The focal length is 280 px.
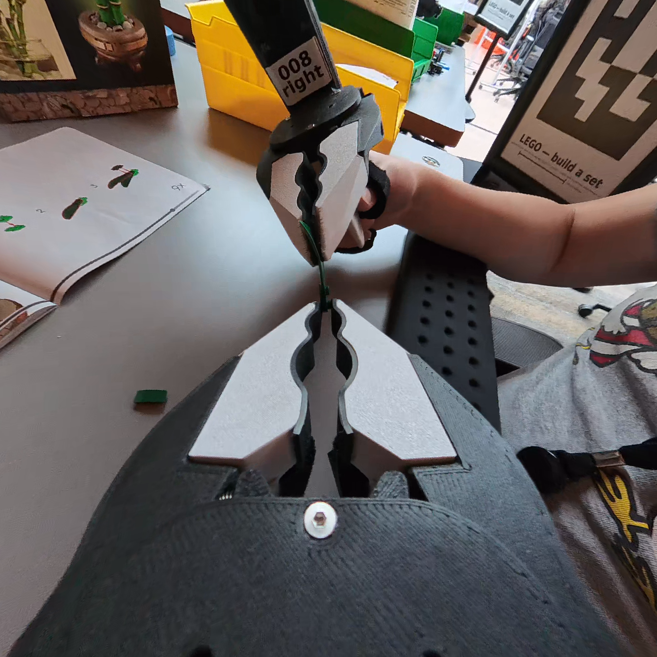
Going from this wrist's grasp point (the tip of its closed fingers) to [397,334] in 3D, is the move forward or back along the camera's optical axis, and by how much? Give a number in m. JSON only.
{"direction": "forward", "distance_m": 0.079}

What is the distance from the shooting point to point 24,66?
27.5 centimetres

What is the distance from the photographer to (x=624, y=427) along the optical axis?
0.618 feet

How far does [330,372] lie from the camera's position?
0.22 meters

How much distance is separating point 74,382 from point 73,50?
364 mm

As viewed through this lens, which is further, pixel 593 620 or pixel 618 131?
pixel 618 131

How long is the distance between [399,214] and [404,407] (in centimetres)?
24.0

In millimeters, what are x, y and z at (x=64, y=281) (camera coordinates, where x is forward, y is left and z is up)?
(201, 192, 34)

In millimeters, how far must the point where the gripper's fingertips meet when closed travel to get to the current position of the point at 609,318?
264

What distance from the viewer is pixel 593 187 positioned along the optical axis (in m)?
0.39

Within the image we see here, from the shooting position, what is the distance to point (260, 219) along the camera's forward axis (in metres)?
0.30

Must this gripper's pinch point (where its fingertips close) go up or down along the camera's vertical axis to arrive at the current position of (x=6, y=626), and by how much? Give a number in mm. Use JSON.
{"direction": "down", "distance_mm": 140}

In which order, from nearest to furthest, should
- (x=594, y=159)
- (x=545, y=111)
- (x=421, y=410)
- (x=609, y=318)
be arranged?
(x=421, y=410), (x=609, y=318), (x=594, y=159), (x=545, y=111)

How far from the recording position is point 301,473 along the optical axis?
17.4 cm

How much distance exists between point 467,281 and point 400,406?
0.864ft

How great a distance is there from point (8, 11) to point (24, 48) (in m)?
0.02

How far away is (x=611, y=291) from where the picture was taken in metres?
1.82

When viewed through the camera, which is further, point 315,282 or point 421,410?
point 315,282

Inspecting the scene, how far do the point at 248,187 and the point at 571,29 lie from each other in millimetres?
500

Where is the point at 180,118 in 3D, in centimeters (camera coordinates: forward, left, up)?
(38.1, 20.5, 29.0)

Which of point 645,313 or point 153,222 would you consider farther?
point 153,222

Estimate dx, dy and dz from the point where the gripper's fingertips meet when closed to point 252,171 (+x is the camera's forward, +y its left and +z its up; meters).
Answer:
(0.199, 0.096, 0.186)

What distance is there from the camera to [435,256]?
306 millimetres

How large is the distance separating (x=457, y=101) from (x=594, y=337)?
0.78m

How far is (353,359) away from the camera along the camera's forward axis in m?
0.09

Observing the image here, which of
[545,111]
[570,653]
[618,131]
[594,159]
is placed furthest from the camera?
[545,111]

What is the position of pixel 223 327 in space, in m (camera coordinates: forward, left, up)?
(0.219, 0.083, 0.000)
